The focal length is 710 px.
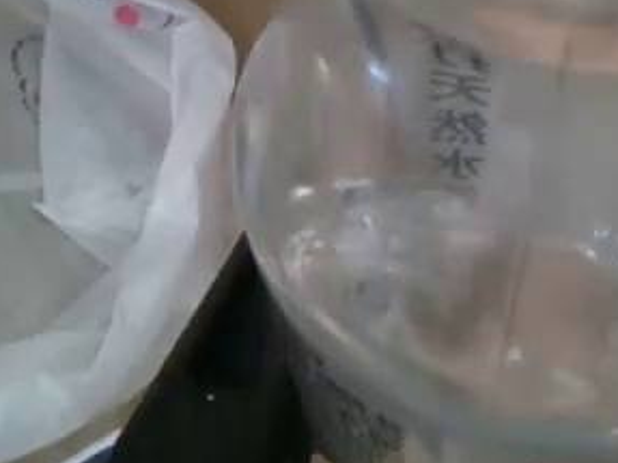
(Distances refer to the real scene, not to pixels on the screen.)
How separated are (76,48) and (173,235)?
0.423ft

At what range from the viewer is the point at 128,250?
1.204 ft

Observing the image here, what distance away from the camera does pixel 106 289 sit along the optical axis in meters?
0.33

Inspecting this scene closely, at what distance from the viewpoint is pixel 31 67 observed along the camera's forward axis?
401 mm

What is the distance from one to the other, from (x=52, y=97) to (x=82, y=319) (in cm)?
14.1

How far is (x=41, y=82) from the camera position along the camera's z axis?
397 mm

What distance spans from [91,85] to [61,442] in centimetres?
19.0

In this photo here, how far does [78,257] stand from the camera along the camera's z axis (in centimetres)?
36.4

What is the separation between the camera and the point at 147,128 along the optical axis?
39.2 cm

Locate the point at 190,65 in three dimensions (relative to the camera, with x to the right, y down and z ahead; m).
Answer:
(-0.062, -0.090, 0.391)

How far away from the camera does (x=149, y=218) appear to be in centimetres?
35.3

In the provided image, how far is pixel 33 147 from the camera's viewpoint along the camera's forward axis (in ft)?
1.26

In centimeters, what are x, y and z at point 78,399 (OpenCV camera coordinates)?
(-8.8, 6.5, 29.6)

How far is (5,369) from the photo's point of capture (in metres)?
0.29

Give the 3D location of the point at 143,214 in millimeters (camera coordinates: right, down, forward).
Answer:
(-81, -9, 370)
